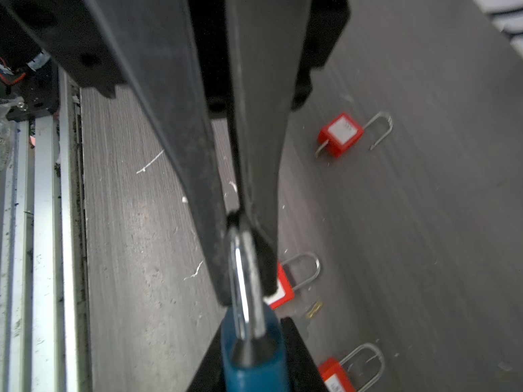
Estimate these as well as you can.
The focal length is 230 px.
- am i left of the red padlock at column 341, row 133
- Yes
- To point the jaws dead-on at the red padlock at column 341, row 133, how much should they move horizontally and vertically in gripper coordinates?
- 110mm to the right, 25mm up
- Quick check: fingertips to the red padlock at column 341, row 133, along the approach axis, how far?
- About 233mm
